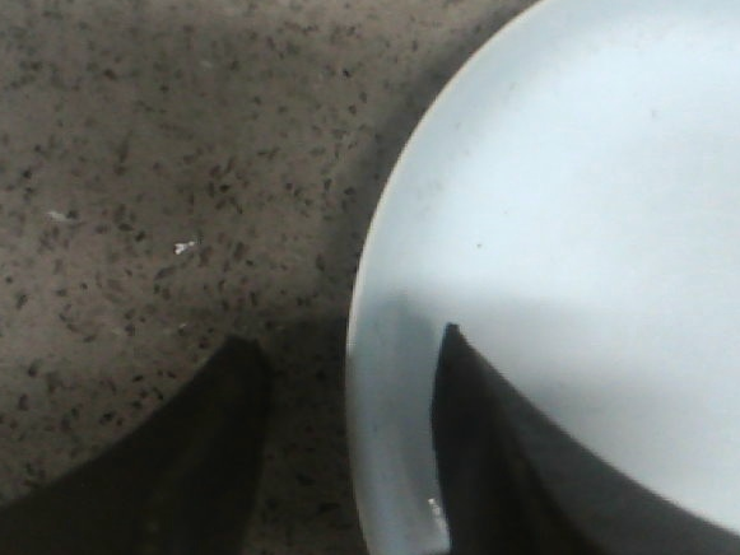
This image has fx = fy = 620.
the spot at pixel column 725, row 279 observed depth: 16.1 centimetres.
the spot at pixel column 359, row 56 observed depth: 14.4 centimetres.
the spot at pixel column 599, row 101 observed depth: 14.8 centimetres.
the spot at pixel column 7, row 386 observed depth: 12.4 centimetres.
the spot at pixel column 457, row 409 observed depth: 11.1 centimetres.
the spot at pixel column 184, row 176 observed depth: 13.4 centimetres.
